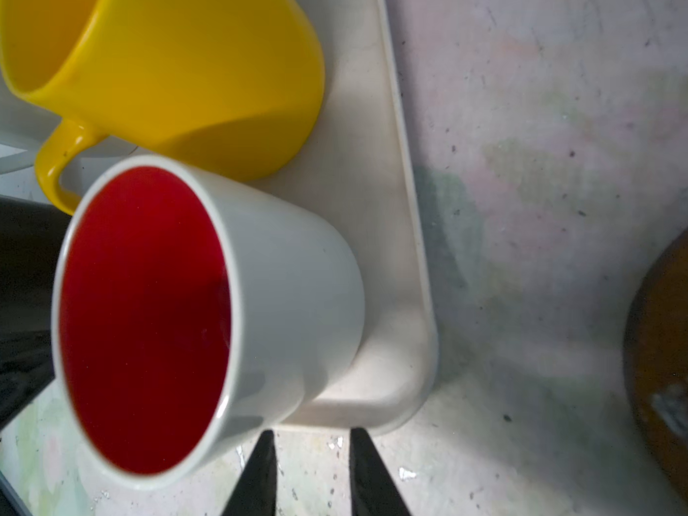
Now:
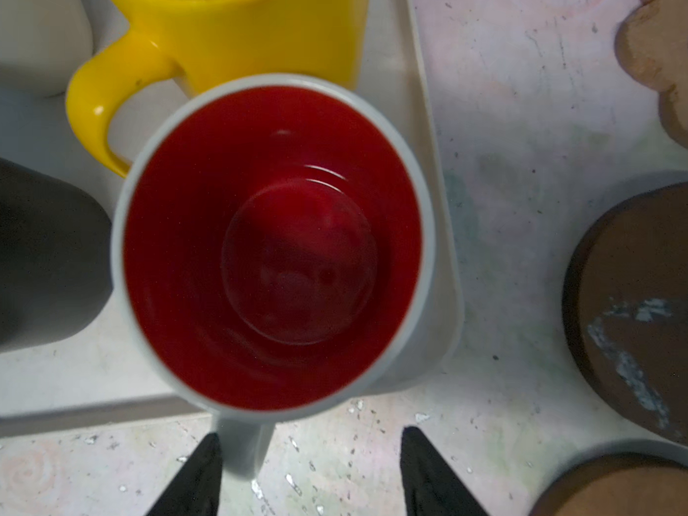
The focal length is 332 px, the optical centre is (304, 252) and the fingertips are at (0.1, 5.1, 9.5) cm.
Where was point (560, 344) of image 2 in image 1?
[619, 416]
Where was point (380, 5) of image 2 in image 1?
out of view
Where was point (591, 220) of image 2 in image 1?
[686, 220]
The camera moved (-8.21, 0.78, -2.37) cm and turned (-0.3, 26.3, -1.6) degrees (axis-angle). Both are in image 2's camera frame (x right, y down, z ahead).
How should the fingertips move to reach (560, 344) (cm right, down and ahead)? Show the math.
In image 1: (619, 416)
Lens distortion: small
Corrected for the turn = (619, 416) rotated by (0.3, -26.3, 1.6) degrees = (403, 380)
Shift in x = 403 - 560 = -157 px
Pixels from centre = 403 - 304 = 99 px
Depth = (focal length · move right - pixels from centre · move ahead) / shift = (332 · (-8.21) - 99 · (-2.37)) / (-157) = (-2725.72 - (-234.63)) / (-157) = -2491.09 / (-157) = 15.9 cm
Right of the camera ≈ 12.3 cm
Down from the camera ≈ 4.1 cm
Offset = (right, down, depth) - fingertips = (12.3, 4.1, 15.9) - (0.1, 5.1, 9.5) = (12.2, -1.0, 6.4) cm
Is that point where the fingertips would close? no
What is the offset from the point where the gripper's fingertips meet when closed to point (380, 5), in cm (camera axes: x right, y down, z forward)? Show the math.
In image 1: out of view, so can't triangulate
Estimated depth ≈ 17.8 cm
Right of the camera ≈ 4.1 cm
Down from the camera ≈ -12.4 cm
Offset = (right, down, depth) - fingertips = (4.1, -12.4, 17.8) - (0.1, 5.1, 9.5) = (4.0, -17.5, 8.3) cm
Is that point where the fingertips would close? no
